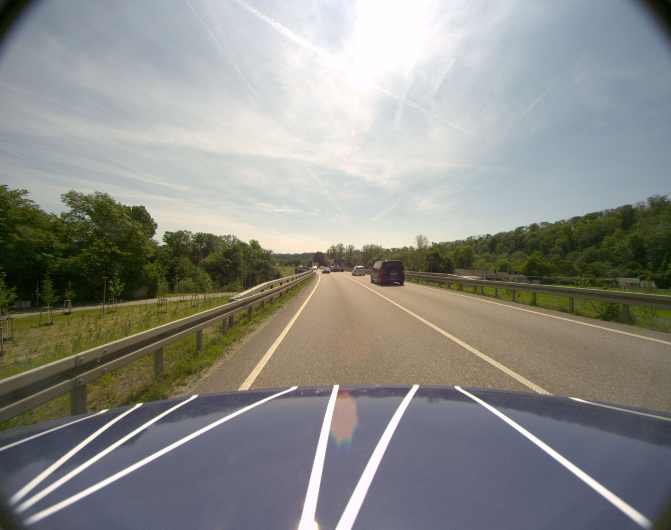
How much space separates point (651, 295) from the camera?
24383 mm

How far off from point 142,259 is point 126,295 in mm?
7304

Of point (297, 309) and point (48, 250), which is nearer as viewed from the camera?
point (297, 309)

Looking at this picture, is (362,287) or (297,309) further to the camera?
(362,287)

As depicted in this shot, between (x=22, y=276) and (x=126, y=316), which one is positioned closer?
(x=126, y=316)

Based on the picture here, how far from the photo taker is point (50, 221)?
36224 mm

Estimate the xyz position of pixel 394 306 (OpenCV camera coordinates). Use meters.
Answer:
(2.29, 1.55, 9.30)

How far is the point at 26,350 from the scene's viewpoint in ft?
49.5

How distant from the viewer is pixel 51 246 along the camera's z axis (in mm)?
34289

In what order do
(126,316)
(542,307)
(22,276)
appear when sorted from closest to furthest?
(542,307) < (126,316) < (22,276)

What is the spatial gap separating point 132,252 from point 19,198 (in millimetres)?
17882

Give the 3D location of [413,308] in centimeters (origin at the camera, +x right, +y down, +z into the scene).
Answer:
(287, 155, 883)

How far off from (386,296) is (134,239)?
2050 inches

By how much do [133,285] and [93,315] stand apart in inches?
765

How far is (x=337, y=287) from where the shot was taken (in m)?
18.0

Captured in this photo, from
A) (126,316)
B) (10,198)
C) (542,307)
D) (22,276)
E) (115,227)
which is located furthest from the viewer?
(115,227)

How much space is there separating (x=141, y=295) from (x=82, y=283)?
9332mm

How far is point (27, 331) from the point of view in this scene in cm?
2097

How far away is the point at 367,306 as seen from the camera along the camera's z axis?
951 centimetres

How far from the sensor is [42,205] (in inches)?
1385

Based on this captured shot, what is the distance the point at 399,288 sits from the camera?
1642cm

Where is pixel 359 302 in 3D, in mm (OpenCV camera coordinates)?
(1021, 1572, 10613)

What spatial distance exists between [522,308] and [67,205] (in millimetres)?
68174
